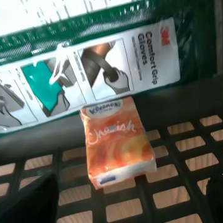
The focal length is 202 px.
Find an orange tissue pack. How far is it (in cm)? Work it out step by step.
Position in the image: (117, 142)
Opposite edges: (86, 150), (144, 130)
Size in the image = √((144 − 86)² + (150 − 130)²) = 61 px
Actual size ≈ 4.8 cm
Depth = focal length × actual size ÷ size in the image = 202 × 4.8 ÷ 61 = 15.9 cm
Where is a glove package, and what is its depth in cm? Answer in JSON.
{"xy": [56, 62], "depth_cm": 16.5}
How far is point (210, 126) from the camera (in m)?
0.200
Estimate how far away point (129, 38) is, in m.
0.170
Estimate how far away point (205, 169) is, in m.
0.164
